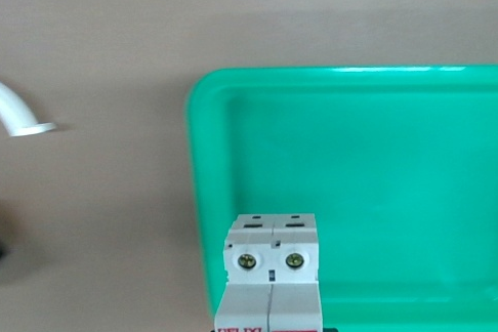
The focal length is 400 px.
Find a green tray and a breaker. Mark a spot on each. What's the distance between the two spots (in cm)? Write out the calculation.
Green tray: pixel (434, 173), depth ≈ 36.4 cm
Breaker: pixel (268, 317), depth ≈ 13.1 cm
Difference across the image ≈ 15.0 cm
Depth difference = 36.4 − 13.1 = 23.3 cm
Distance = √(difference across the image² + depth difference²) = √(15.0² + 23.3²) = 27.7 cm
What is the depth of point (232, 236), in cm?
15.5
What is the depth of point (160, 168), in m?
0.369
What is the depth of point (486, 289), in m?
0.411
